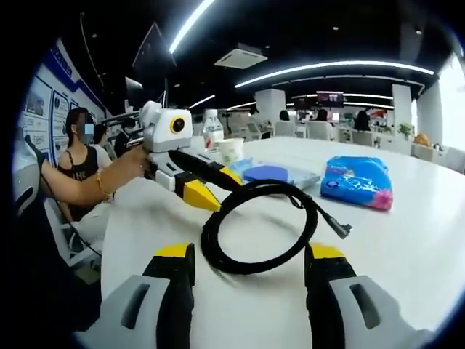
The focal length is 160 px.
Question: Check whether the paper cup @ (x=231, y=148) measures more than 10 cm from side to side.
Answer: no

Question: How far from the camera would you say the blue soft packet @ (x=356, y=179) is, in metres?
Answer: roughly 0.212 m

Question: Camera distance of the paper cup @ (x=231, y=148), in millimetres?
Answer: roughly 398 mm

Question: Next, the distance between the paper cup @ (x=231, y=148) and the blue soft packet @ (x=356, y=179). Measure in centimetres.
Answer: roughly 30.1 cm

